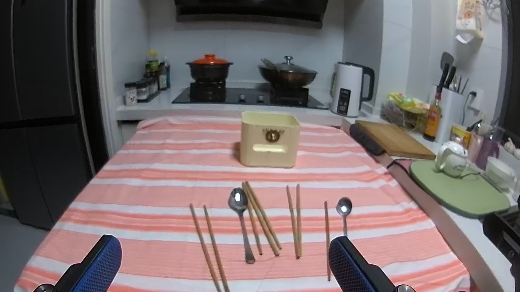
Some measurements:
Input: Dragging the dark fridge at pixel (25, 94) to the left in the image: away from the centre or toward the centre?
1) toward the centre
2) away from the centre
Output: 2)
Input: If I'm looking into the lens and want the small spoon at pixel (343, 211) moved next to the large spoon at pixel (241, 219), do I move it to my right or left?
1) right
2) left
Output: 1)
